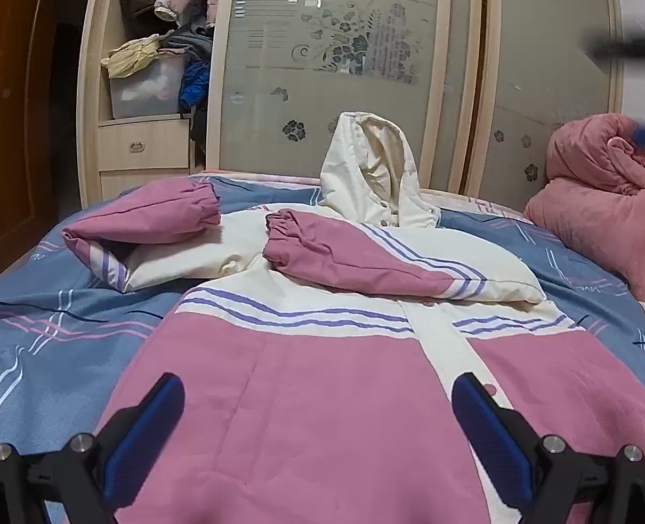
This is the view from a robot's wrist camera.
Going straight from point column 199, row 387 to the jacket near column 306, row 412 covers 7.8 centimeters.
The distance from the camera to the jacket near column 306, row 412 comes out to 20.8 centimeters.
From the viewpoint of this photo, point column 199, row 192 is 35.7 centimeters away.
